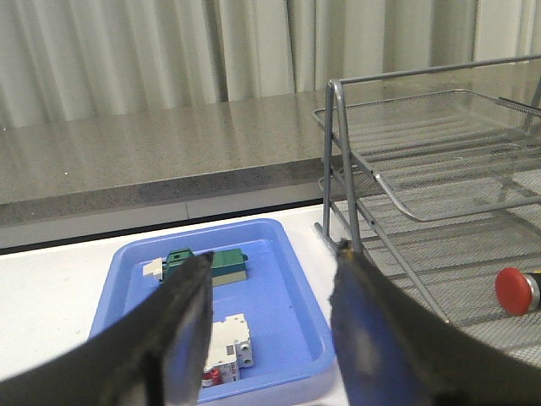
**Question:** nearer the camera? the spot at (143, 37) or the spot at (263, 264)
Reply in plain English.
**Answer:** The nearer one is the spot at (263, 264).

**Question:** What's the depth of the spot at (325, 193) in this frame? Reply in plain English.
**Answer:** Approximately 60.3 centimeters.

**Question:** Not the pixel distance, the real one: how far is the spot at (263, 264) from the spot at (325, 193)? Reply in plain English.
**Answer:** ~13.9 centimeters

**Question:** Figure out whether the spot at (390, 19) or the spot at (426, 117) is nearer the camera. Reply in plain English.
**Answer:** The spot at (426, 117) is closest.

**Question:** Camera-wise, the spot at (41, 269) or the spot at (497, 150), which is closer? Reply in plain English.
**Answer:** That's the spot at (497, 150).

